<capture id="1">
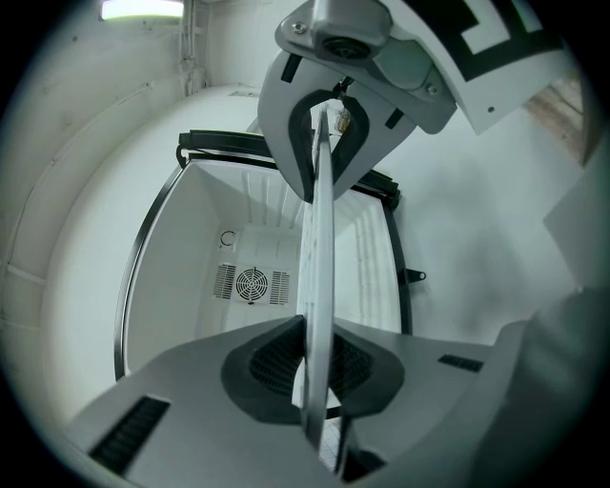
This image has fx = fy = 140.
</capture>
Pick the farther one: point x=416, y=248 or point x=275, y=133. point x=416, y=248
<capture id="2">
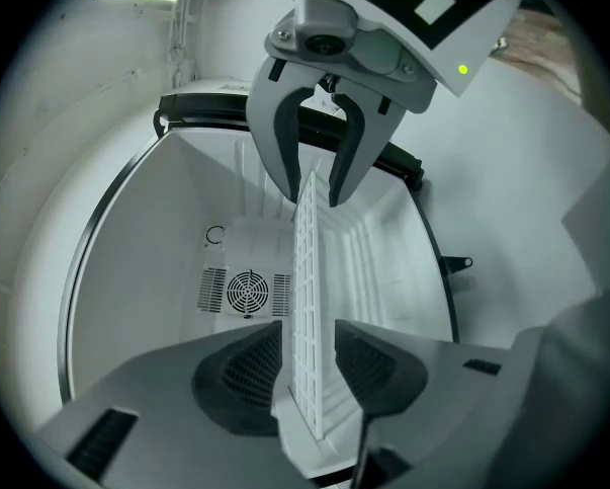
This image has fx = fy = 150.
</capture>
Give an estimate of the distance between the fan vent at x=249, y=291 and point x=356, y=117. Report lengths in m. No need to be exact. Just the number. 0.33
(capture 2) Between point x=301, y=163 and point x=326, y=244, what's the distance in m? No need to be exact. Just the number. 0.22
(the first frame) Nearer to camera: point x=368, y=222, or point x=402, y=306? point x=402, y=306
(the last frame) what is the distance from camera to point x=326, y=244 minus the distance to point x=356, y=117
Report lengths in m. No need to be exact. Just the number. 0.33
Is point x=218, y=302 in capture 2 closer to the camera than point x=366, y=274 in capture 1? yep
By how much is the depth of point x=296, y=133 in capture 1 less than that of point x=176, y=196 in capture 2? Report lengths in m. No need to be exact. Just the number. 0.13
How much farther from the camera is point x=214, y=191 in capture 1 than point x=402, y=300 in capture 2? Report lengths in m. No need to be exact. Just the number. 0.04
